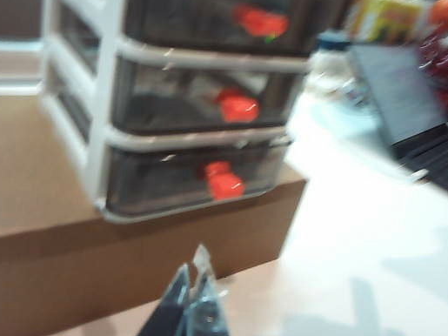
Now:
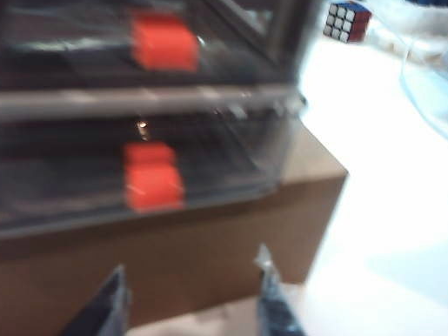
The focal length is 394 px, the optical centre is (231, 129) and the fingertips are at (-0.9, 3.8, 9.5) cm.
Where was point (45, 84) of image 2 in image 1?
[173, 130]
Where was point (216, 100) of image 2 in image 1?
[248, 136]
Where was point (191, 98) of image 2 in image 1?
[237, 136]
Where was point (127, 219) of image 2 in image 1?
[199, 208]
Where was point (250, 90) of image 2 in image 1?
[263, 131]
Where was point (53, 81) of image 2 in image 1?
[178, 128]
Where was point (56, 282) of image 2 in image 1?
[147, 254]
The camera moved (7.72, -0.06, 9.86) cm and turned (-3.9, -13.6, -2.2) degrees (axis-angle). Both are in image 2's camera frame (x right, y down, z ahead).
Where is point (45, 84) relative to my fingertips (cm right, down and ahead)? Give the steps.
Match in image 1: (173, 130)
Lens distortion: small
With the camera's turn undone = (173, 130) rotated by (3.9, 13.6, 2.2) degrees = (268, 103)
Disparity in x = 268 - 45 = 223 px
Pixels from centre = 268 - 231 = 37 px
Depth = (focal length * move right - pixels from centre * move ahead) / disparity = (394 * 7.72 - 37 * 9.86) / 223 = (3041.68 - 364.82) / 223 = 2676.86 / 223 = 12.0 cm
Right of the camera = (x - centre x) * depth / focal length = (45 - 231) * 12.0 / 394 = -5.7 cm
Down from the camera = (y - centre y) * depth / focal length = (84 - 129) * 12.0 / 394 = -1.4 cm
From the fingertips = (right, down, depth) - fingertips = (-5.7, -1.4, 12.0) - (-0.9, 3.8, 9.5) = (-4.8, -5.2, 2.5) cm
Would the fingertips close on that exact spot? no
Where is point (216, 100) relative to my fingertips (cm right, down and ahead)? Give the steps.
Match in image 1: (248, 136)
Lens distortion: small
With the camera's turn undone = (248, 136) rotated by (3.9, 13.6, 2.2) degrees = (345, 111)
Disparity in x = 345 - 216 = 129 px
Pixels from centre = 345 - 231 = 114 px
Depth = (focal length * move right - pixels from centre * move ahead) / disparity = (394 * 7.72 - 114 * 9.86) / 129 = (3041.68 - 1124.04) / 129 = 1917.64 / 129 = 14.9 cm
Right of the camera = (x - centre x) * depth / focal length = (216 - 231) * 14.9 / 394 = -0.6 cm
Down from the camera = (y - centre y) * depth / focal length = (100 - 129) * 14.9 / 394 = -1.1 cm
From the fingertips = (right, down, depth) - fingertips = (-0.6, -1.1, 14.9) - (-0.9, 3.8, 9.5) = (0.3, -4.9, 5.4) cm
Would the fingertips close on that exact spot? no
